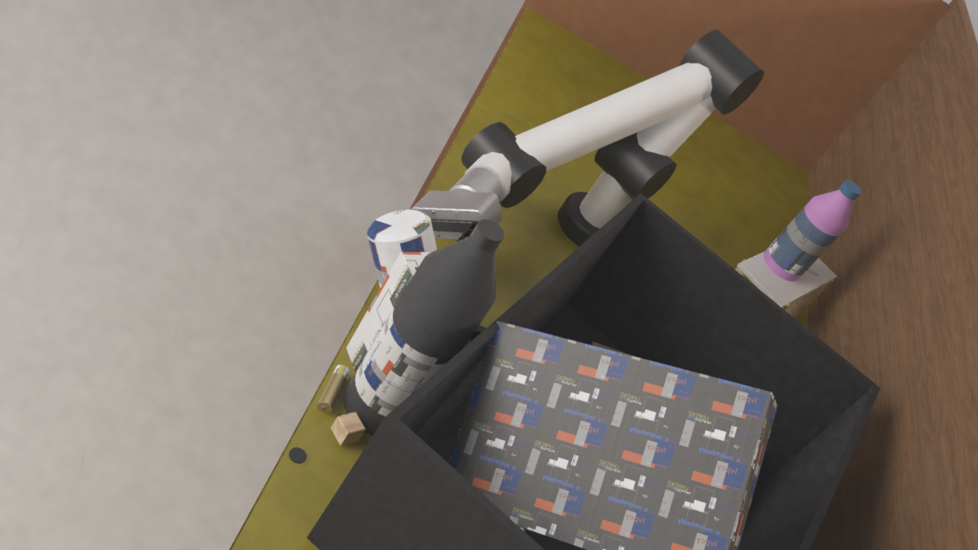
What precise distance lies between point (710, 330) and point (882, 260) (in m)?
0.404

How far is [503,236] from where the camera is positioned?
1062 mm

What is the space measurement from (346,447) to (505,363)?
0.756 ft

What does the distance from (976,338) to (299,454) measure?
2.740 feet

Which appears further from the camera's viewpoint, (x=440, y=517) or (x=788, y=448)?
(x=788, y=448)

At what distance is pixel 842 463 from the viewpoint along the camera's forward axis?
1.212 metres

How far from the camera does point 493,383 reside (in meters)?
1.088

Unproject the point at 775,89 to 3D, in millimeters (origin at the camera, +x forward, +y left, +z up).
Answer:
(2119, -577, 374)

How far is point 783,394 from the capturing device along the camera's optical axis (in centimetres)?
142.0

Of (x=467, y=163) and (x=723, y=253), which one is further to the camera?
(x=723, y=253)

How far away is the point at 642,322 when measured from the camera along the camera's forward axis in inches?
58.57

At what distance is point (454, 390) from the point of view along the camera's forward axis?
1.160m

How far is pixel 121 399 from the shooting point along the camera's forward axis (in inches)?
75.19

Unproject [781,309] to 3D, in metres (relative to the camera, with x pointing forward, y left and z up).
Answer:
(1.375, -0.383, -0.046)

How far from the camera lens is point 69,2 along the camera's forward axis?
8.537 ft

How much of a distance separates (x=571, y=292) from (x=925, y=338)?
1.579 feet

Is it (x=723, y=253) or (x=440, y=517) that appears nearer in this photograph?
(x=440, y=517)
